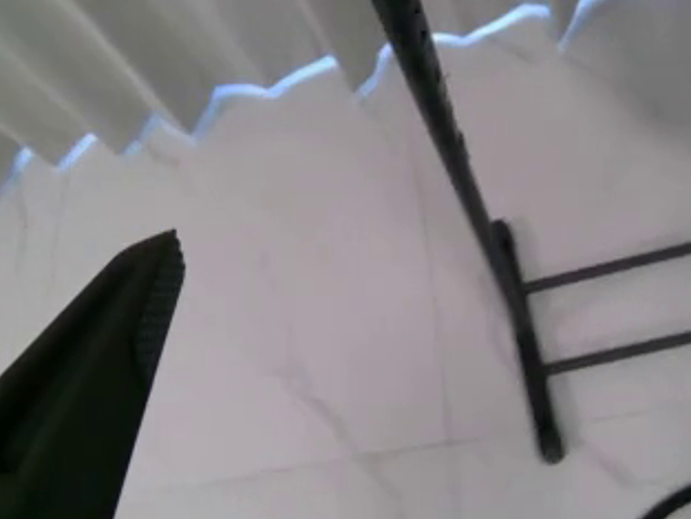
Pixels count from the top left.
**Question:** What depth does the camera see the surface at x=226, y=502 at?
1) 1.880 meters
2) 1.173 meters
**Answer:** 2

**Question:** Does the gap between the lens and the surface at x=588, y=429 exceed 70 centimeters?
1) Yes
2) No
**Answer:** 1

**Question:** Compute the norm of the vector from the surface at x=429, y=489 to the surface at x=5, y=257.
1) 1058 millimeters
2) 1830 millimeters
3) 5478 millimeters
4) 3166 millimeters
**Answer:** 1

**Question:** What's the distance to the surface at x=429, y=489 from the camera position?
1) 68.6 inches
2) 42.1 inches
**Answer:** 2

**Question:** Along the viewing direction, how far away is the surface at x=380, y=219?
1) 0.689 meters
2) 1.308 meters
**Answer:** 2

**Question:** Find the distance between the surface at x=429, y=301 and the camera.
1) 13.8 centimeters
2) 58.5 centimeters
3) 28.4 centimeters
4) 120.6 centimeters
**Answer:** 4

